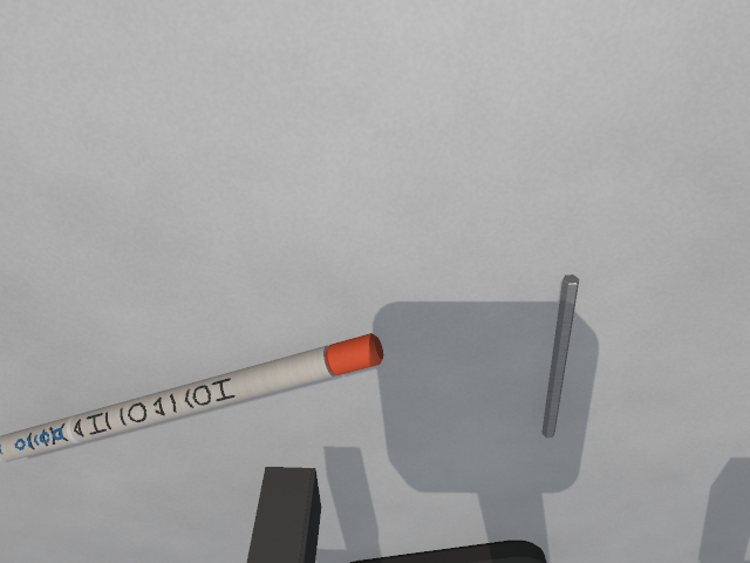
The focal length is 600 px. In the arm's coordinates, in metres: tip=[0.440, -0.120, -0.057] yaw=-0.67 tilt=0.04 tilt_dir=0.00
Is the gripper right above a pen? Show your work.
Pen: pixel (196, 397)
Spot straight below the gripper: (532, 352)
Offset right in the image ≈ -0.081 m
Offset up in the image ≈ -0.009 m
Image right, in the arm's axes = (cos(yaw), sin(yaw)) = (cos(-0.67), sin(-0.67)) = (0.784, -0.621)
Image up, in the arm's axes = (-sin(yaw), cos(yaw)) = (0.621, 0.784)
Move = offset right × image right + offset up × image up = -0.081 × (0.784, -0.621) + (-0.009) × (0.621, 0.784) = (-0.069, 0.043) m
Goal = tip + move = (0.440, -0.120) + (-0.069, 0.043) = (0.371, -0.077) m
Length of the move = √((-0.069)² + 0.043²) = 0.081 m
Lined up (within 0.02 m)? 0.081 ≥ 0.02, so no
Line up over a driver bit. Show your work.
Driver bit: pixel (560, 352)
Spot straight below the gripper: (532, 352)
Offset right in the image ≈ 0.006 m
Offset up in the image ≈ 0.004 m
Image right, in the arm's axes = (cos(yaw), sin(yaw)) = (cos(-0.67), sin(-0.67)) = (0.784, -0.621)
Image up, in the arm's axes = (-sin(yaw), cos(yaw)) = (0.621, 0.784)
Move = offset right × image right + offset up × image up = 0.006 × (0.784, -0.621) + 0.004 × (0.621, 0.784) = (0.007, -0.001) m
Goal = tip + move = (0.440, -0.120) + (0.007, -0.001) = (0.447, -0.121) m
Length of the move = √(0.007² + (-0.001)²) = 0.007 m
Lined up before moving (within 0.02 m)? 0.007 < 0.02, so yes
